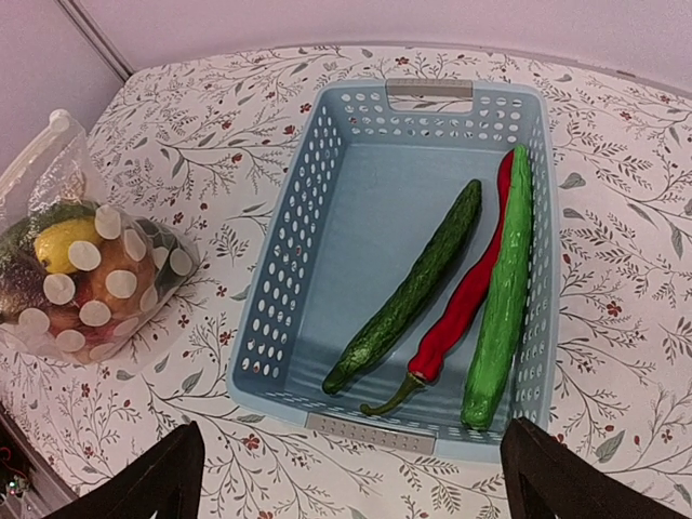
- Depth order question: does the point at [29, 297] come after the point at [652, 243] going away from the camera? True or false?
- False.
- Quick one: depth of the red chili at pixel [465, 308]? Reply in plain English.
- Approximately 27.8 centimeters.
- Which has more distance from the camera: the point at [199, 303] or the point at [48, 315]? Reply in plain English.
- That's the point at [199, 303].
